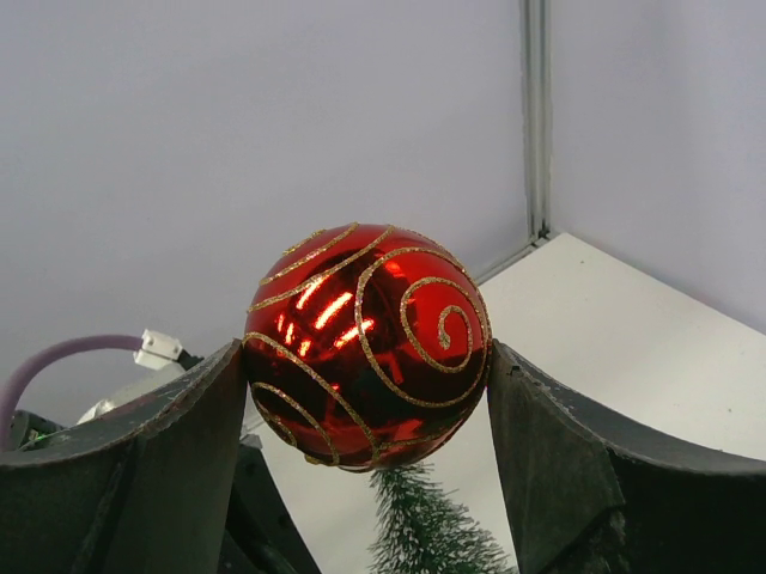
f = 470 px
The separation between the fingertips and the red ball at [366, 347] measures 3cm.
